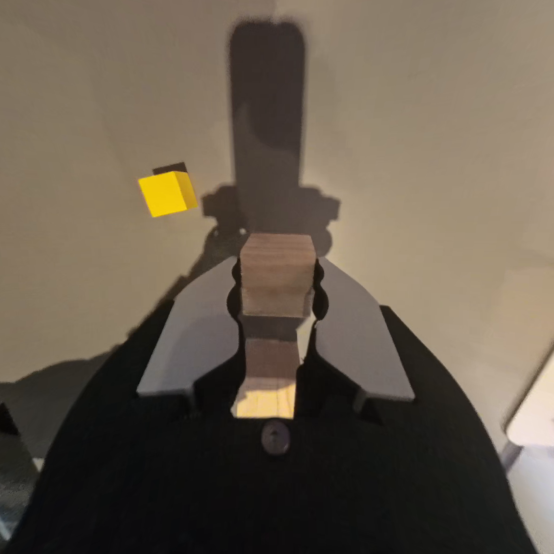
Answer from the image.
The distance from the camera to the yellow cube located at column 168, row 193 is 15.3cm.
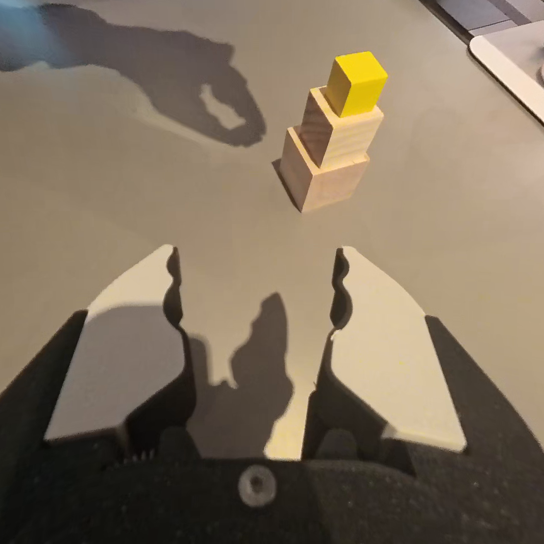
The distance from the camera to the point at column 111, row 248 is 25.1cm.
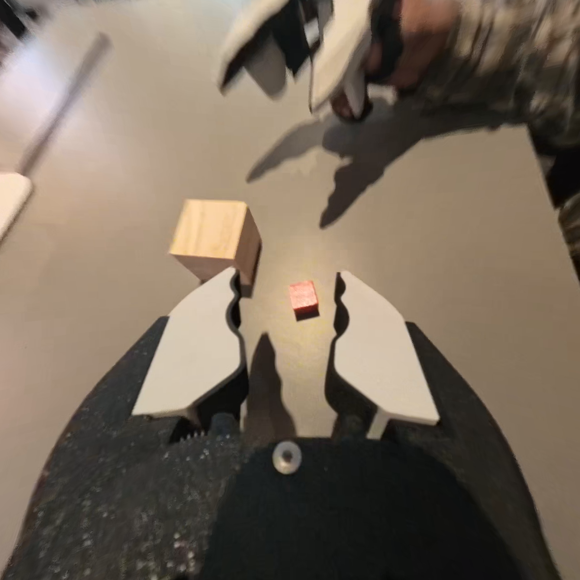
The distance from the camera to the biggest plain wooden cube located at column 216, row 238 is 18.4cm.
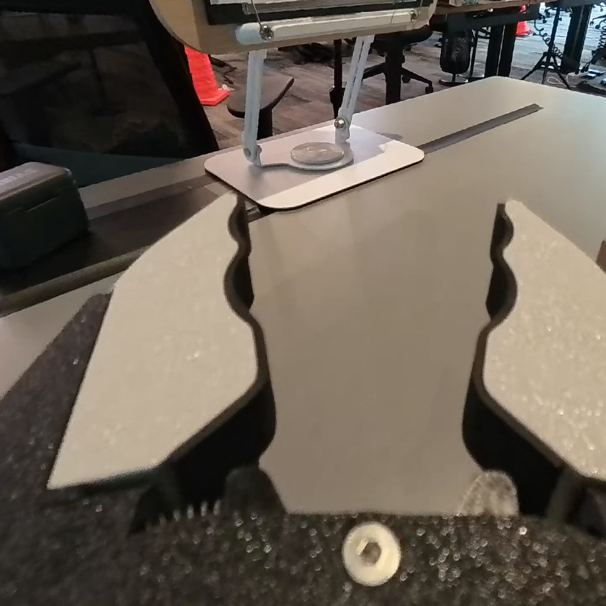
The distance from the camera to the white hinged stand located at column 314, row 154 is 52.2cm.
